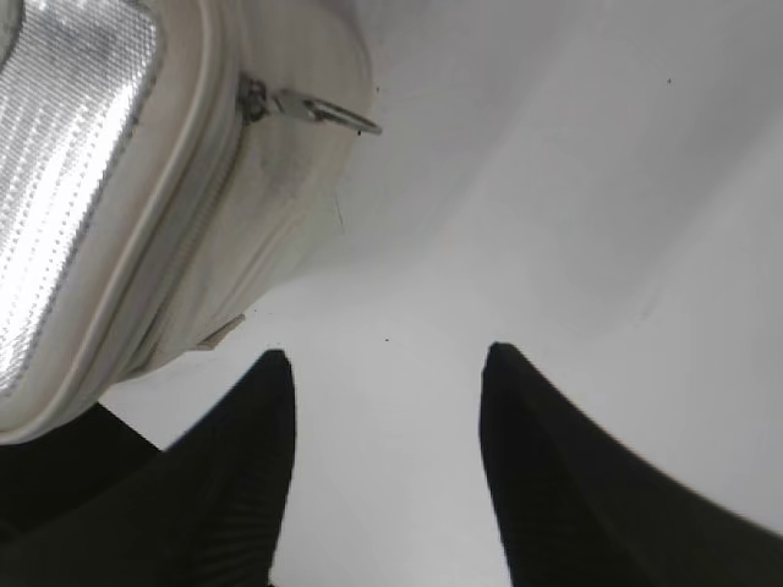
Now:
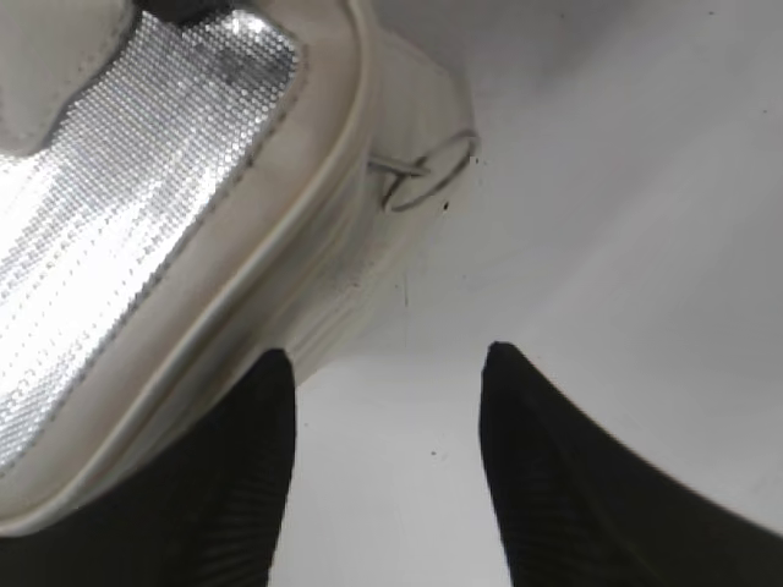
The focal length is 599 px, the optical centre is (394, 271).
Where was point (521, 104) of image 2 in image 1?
[408, 34]
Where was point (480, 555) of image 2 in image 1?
[438, 415]
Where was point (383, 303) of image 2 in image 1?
[324, 225]
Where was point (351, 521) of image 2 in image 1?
[330, 412]
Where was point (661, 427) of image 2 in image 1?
[559, 281]
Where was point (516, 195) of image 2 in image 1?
[417, 113]
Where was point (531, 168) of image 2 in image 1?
[425, 88]
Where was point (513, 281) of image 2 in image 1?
[426, 186]
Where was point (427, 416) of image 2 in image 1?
[377, 312]
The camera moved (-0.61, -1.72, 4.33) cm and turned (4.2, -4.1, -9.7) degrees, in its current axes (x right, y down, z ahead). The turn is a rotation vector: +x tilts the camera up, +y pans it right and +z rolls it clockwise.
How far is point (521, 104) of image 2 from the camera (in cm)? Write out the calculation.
Match in image 1: (408, 34)
Lens distortion: small
Corrected for the turn = (408, 34) rotated by (-4.2, 4.1, 9.7) degrees = (485, 91)
Parallax in x = 485 - 521 = -36 px
Pixels from centre = 485 - 394 = 91 px
Depth = (focal length * move right - pixels from centre * move ahead) / parallax = (599 * (-0.61) - 91 * 4.33) / (-36) = (-365.39 - 394.03) / (-36) = -759.42 / (-36) = 21.1 cm
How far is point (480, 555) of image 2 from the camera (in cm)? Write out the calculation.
Match in image 1: (438, 415)
Lens distortion: small
Corrected for the turn = (438, 415) rotated by (-4.2, 4.1, 9.7) degrees = (453, 473)
Parallax in y = 473 - 555 = -82 px
Pixels from centre = 473 - 271 = 202 px
Depth = (focal length * move down - pixels from centre * move ahead) / parallax = (599 * (-1.72) - 202 * 4.33) / (-82) = (-1030.28 - 874.66) / (-82) = -1904.94 / (-82) = 23.2 cm
